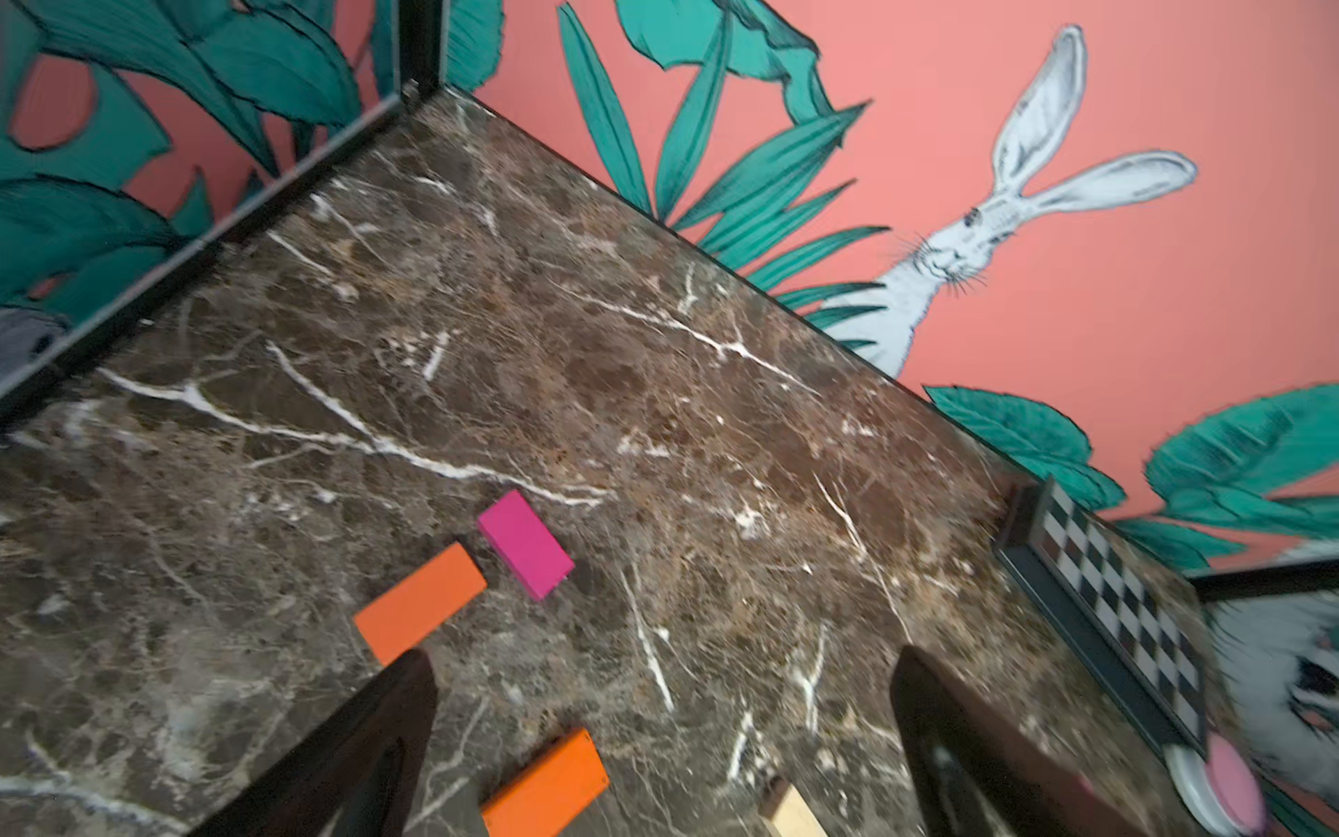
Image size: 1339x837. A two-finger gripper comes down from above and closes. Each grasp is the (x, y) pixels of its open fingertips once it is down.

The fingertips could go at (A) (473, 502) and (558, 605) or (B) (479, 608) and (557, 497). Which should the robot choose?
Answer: A

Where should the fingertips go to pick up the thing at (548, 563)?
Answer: [[497, 581], [549, 520]]

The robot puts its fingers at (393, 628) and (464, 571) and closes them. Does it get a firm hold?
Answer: No

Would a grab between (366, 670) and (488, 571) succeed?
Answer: Yes

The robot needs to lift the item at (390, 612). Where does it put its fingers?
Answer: [[397, 564], [450, 643]]

